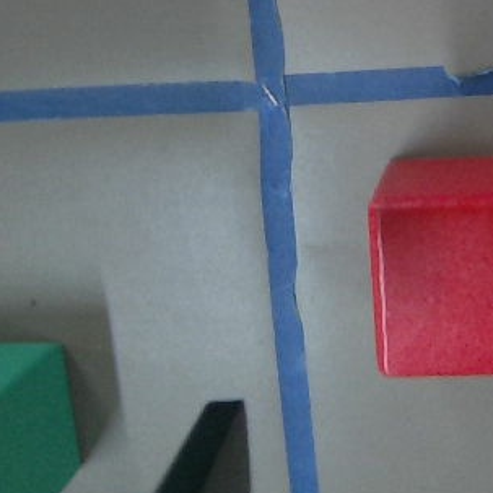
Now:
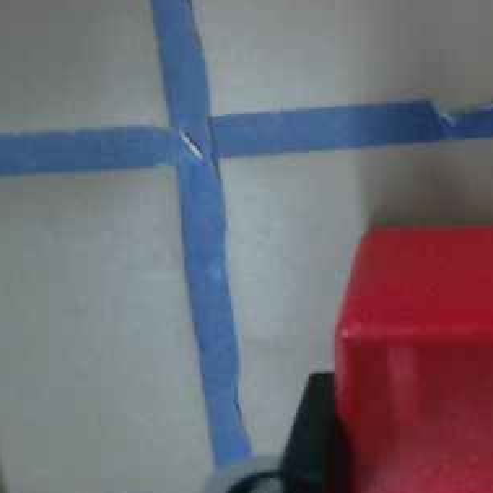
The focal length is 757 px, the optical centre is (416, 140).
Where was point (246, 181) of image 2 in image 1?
[308, 123]
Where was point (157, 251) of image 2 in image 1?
[240, 174]
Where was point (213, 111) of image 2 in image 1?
[287, 71]
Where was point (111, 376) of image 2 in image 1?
[200, 270]
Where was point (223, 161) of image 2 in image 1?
[293, 108]
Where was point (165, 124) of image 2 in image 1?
[252, 79]
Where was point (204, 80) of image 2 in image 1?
[282, 48]
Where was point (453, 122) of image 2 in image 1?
[458, 83]
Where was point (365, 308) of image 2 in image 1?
[395, 191]
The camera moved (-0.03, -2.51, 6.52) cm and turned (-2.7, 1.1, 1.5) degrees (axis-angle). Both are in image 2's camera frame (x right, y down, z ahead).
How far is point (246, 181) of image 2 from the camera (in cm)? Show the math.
Same point in image 1: (308, 123)
Lens distortion: small
With the camera's turn undone = (308, 123) rotated by (2.7, -1.1, -1.5) degrees = (292, 90)
Parallax in y = 90 − 181 = -91 px
Pixels from centre = 90 − 140 = -50 px
Depth = (focal length × move down − pixels from centre × move ahead) ÷ parallax = (757 × (-2.51) − (-50) × 6.52) ÷ (-91) = (-1900.07 − (-326)) ÷ (-91) = -1574.07 ÷ (-91) = 17.3 cm
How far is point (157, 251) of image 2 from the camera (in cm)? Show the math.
Same point in image 1: (240, 174)
Lens distortion: small
With the camera's turn undone = (240, 174) rotated by (2.7, -1.1, -1.5) degrees = (225, 143)
Parallax in y = 143 − 251 = -108 px
Pixels from centre = 143 − 140 = 3 px
Depth = (focal length × move down − pixels from centre × move ahead) ÷ parallax = (757 × (-2.51) − 3 × 6.52) ÷ (-108) = (-1900.07 − 19.56) ÷ (-108) = -1919.63 ÷ (-108) = 17.8 cm
